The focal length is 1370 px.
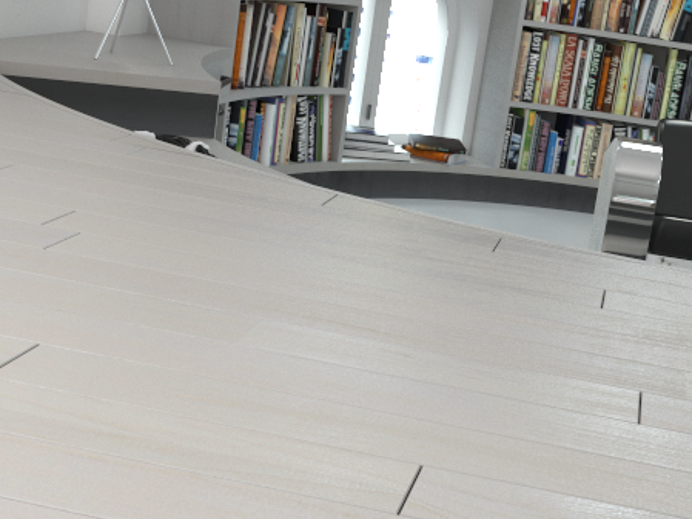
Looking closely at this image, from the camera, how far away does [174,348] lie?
164 centimetres

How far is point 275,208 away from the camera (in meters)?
2.49

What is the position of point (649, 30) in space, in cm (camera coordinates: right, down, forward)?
(148, -112, 659)

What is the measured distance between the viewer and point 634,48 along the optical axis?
6604 mm

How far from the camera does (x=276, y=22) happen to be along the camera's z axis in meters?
5.68

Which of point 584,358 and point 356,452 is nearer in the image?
point 356,452

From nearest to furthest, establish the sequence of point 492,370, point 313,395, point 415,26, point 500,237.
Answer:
point 313,395 < point 492,370 < point 500,237 < point 415,26

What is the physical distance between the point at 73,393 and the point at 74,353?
129mm

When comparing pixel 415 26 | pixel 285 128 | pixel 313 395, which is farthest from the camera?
pixel 415 26

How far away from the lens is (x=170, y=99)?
4.12 meters

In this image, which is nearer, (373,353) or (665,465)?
(665,465)

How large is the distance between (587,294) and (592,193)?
467cm

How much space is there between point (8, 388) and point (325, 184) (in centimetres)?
474

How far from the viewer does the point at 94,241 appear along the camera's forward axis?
209cm

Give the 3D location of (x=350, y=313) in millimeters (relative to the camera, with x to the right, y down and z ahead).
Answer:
(7, 74, 1886)

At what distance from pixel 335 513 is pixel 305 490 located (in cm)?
5

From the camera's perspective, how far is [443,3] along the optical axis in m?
16.6

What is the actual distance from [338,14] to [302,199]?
141 inches

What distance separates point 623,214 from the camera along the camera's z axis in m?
4.42

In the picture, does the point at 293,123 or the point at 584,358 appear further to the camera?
the point at 293,123

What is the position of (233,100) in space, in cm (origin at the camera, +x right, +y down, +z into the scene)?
(-43, -62, 537)

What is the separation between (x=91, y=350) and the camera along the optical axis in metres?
1.59

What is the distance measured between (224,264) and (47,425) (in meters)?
0.72
